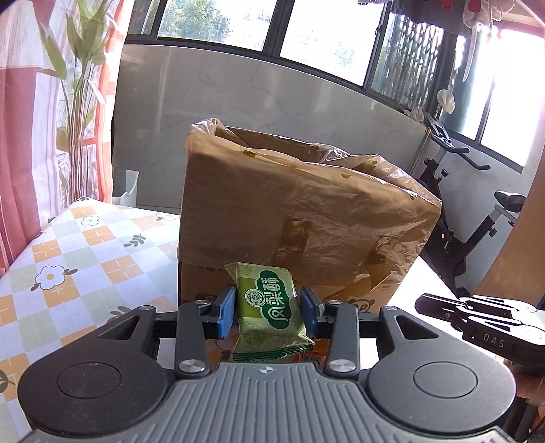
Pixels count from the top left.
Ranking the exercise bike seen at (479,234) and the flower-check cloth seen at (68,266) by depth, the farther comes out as the exercise bike.
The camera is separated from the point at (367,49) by 55 inches.
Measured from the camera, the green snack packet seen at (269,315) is 5 inches away.
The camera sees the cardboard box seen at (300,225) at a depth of 10 inches.
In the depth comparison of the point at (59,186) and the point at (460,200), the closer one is the point at (59,186).
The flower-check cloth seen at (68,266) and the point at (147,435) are 16 inches apart.
